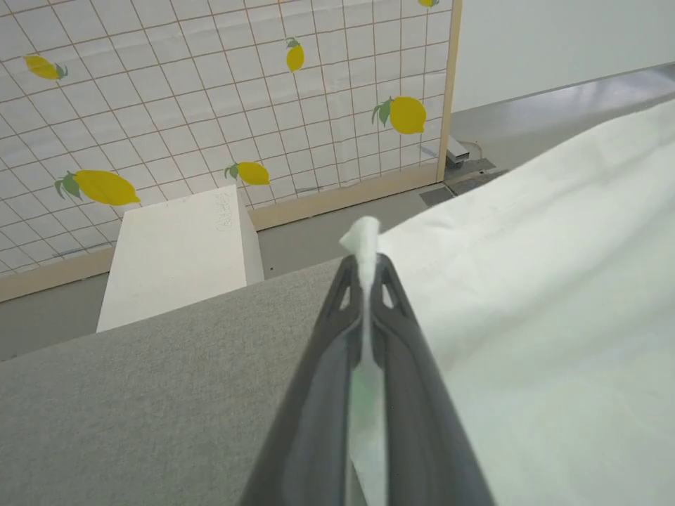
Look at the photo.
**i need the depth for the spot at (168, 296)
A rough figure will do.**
542 mm.

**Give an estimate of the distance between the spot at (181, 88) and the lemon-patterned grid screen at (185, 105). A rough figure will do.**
29 mm.

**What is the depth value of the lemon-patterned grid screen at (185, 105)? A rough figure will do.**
580 mm.

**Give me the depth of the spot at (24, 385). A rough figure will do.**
233 mm.

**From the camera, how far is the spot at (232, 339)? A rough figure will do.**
233 mm.

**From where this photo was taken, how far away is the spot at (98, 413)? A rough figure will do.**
209 mm.

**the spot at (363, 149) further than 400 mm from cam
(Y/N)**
Y.

